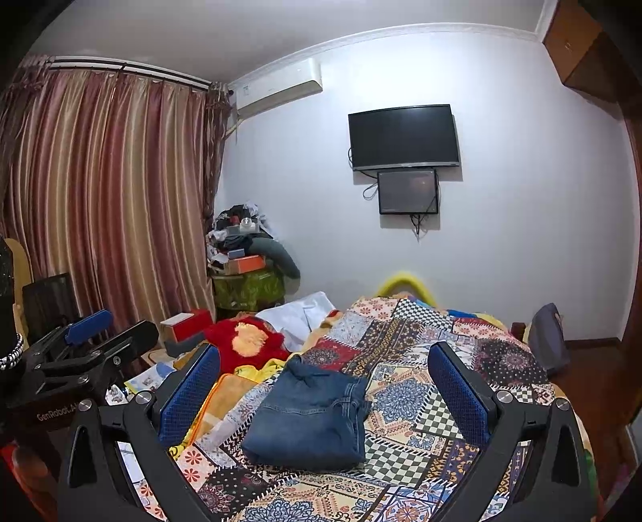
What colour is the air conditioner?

The air conditioner is white.

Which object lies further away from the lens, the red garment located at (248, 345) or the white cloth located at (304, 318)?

the white cloth

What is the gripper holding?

The gripper isn't holding anything; its jaws are open.

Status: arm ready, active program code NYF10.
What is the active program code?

NYF10

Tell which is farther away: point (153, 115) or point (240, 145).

point (240, 145)

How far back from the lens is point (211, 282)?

about 1.84 m

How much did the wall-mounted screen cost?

Can't tell from the photo.

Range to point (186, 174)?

about 1.71 m

